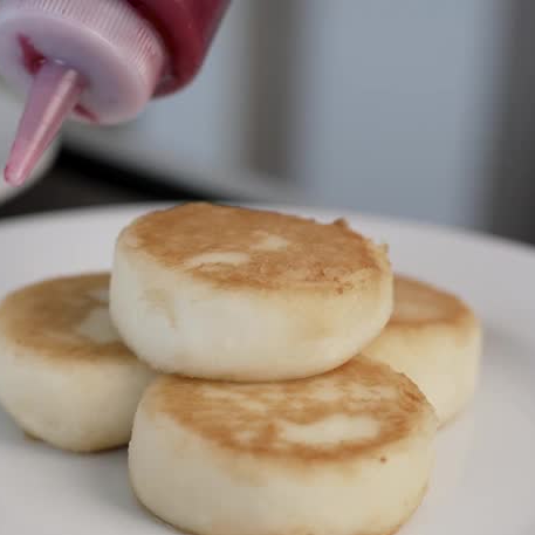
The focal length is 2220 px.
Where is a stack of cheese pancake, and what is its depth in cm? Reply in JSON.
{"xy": [242, 375], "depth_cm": 53.7}
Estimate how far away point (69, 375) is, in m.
0.554
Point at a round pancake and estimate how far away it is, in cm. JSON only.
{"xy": [285, 457], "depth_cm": 50.4}
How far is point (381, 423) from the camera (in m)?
0.522
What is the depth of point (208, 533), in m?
0.515
